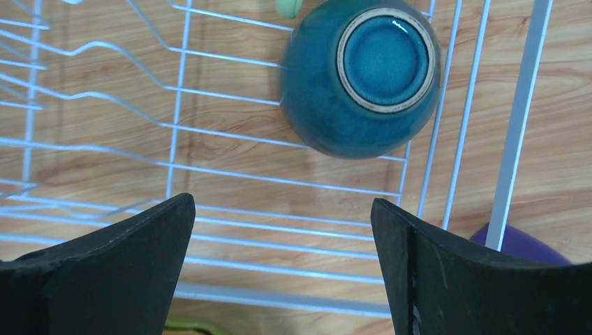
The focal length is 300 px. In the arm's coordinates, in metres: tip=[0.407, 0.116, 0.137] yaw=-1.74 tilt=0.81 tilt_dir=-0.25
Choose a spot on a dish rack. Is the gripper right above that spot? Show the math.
Dish rack: at (23, 205)
Where the gripper would land: (276, 176)
Gap right in the picture ≈ -0.219 m
Gap up in the picture ≈ -0.022 m
Picture right, in the arm's axes = (cos(yaw), sin(yaw)) = (cos(-1.74), sin(-1.74)) = (-0.168, -0.986)
Picture up, in the arm's axes = (-sin(yaw), cos(yaw)) = (0.986, -0.168)
Move = gap right · picture right + gap up · picture up = -0.219 · (-0.168, -0.986) + (-0.022) · (0.986, -0.168) = (0.015, 0.220) m
Target = tip + move = (0.407, 0.116) + (0.015, 0.220) = (0.422, 0.336) m
Distance to move = √(0.015² + 0.220²) = 0.221 m
Lined up (within 0.02 m)? 0.221 ≥ 0.02, so no
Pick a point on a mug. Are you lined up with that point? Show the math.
Mug: at (360, 73)
Where the gripper would land: (276, 176)
Gap right in the picture ≈ 0.048 m
Gap up in the picture ≈ 0.070 m
Picture right, in the arm's axes = (cos(yaw), sin(yaw)) = (cos(-1.74), sin(-1.74)) = (-0.168, -0.986)
Picture up, in the arm's axes = (-sin(yaw), cos(yaw)) = (0.986, -0.168)
Move = gap right · picture right + gap up · picture up = 0.048 · (-0.168, -0.986) + 0.070 · (0.986, -0.168) = (0.061, -0.059) m
Target = tip + move = (0.407, 0.116) + (0.061, -0.059) = (0.468, 0.057) m
Distance to move = √(0.061² + (-0.059)²) = 0.085 m
Lined up (within 0.02 m)? 0.085 ≥ 0.02, so no
